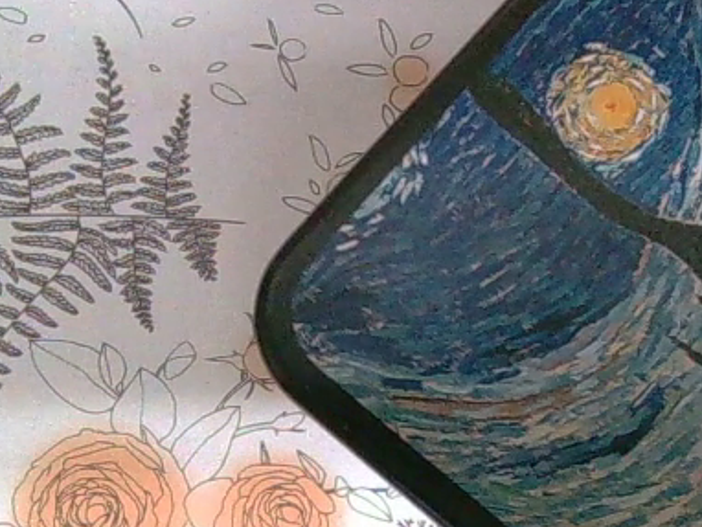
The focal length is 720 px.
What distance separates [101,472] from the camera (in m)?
0.174

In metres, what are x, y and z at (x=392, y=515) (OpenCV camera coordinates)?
(0.010, 0.061, 0.169)

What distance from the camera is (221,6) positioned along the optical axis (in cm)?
19.9

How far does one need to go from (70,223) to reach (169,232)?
0.025 metres

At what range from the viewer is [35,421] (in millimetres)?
177

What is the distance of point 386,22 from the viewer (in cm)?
19.8

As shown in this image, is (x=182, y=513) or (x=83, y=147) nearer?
(x=182, y=513)

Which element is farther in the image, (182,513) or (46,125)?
(46,125)

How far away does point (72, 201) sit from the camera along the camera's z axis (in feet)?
0.619

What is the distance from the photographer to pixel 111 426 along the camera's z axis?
0.577 feet

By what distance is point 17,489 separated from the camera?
0.173 metres

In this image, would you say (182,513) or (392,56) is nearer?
(182,513)

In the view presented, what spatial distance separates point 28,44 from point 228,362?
99 mm

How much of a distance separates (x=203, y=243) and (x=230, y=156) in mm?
24

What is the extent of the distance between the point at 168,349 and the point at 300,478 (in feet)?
0.148

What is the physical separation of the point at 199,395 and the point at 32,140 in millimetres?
79

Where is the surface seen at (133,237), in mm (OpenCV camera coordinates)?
(-54, -6, 186)

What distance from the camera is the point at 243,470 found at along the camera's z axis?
173 millimetres

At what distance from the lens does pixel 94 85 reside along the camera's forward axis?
19.5cm

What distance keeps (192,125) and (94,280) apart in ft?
0.152

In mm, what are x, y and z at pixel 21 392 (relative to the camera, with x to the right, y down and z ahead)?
(-79, 31, 178)
